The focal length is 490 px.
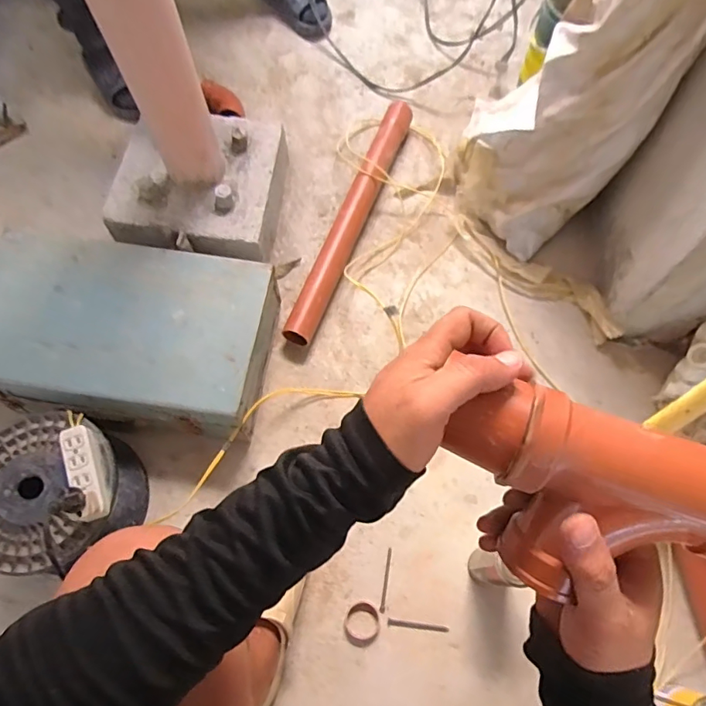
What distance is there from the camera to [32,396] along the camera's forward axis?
820mm

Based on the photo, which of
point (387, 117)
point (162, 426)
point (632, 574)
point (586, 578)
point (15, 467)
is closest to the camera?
point (586, 578)

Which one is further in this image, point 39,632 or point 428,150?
point 428,150

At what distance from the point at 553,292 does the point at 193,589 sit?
95.7 cm

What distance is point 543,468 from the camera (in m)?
0.256

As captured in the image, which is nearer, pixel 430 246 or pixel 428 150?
pixel 430 246

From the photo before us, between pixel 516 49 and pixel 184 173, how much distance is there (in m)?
0.910

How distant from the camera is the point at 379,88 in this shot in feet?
4.208

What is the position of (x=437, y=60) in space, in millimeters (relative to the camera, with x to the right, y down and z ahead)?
(207, -706, 1323)

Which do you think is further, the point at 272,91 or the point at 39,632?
the point at 272,91

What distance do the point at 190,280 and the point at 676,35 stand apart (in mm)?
818

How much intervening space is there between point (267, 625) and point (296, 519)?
519 mm

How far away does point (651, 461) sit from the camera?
0.833ft

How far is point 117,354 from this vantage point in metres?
0.831

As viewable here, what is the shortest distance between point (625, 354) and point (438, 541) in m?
0.535

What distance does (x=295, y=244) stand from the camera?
3.540 feet

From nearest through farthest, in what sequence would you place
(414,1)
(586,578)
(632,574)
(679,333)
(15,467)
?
(586,578) → (632,574) → (15,467) → (679,333) → (414,1)

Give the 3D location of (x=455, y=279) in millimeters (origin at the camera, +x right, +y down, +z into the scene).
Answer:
(212, -145, 1056)

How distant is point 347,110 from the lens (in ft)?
4.099

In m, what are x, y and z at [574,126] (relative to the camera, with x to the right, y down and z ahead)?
(0.376, -0.377, 0.901)

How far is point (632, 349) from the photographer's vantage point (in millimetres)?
993

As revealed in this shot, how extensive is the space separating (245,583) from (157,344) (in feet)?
2.151

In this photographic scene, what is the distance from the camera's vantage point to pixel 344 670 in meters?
0.724
